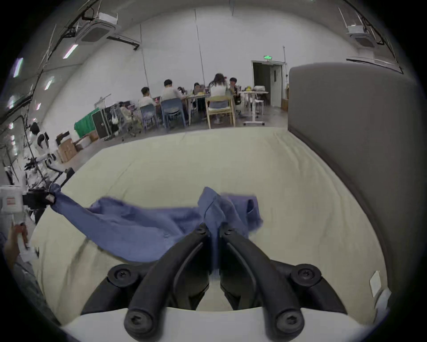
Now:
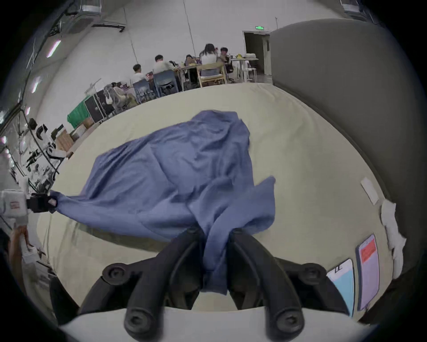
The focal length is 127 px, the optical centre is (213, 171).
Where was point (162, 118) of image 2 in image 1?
[160, 180]
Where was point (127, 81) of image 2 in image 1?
[135, 102]
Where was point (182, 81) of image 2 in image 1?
[189, 109]
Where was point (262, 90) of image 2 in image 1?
[280, 144]
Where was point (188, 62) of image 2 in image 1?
[196, 90]
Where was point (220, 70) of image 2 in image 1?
[228, 102]
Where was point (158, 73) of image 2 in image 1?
[165, 100]
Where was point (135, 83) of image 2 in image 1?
[142, 107]
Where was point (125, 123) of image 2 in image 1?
[121, 169]
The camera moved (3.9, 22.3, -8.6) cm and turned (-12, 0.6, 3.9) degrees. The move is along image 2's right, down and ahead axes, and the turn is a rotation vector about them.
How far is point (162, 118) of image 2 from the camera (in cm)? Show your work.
Same point in image 1: (160, 180)
Lens distortion: too large to triangulate
Depth by eye ≈ 59.1 cm
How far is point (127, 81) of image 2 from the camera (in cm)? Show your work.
Same point in image 1: (135, 102)
Lens distortion: too large to triangulate
Depth by eye ≈ 415.7 cm
